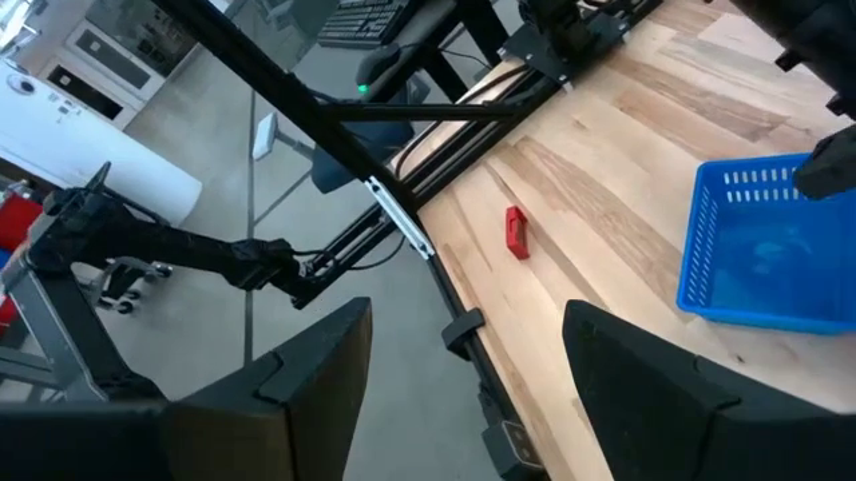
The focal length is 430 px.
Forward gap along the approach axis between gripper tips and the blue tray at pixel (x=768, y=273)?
10.0 inches

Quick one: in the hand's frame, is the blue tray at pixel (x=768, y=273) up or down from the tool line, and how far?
Down by 4.1 inches

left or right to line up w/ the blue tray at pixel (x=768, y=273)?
Right

